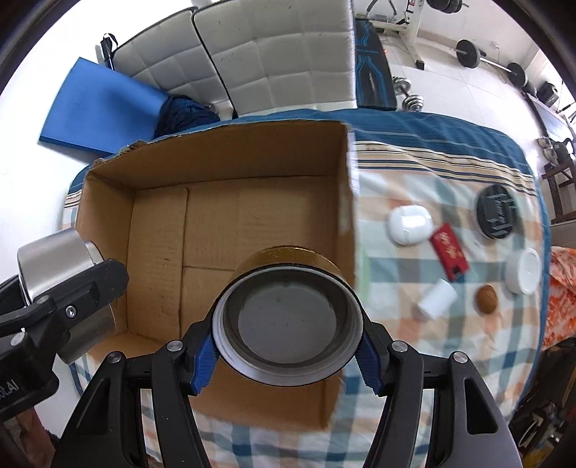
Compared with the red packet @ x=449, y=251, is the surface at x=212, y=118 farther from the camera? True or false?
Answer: True.
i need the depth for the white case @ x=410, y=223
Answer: The depth is 22.4 centimeters.
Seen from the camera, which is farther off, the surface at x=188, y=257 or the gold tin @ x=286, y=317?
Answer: The surface at x=188, y=257 sits farther back.
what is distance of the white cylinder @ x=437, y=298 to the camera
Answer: Maybe 20.2 centimeters.
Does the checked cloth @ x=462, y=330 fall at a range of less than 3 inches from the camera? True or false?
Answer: False.
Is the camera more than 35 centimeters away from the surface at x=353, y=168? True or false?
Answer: False.
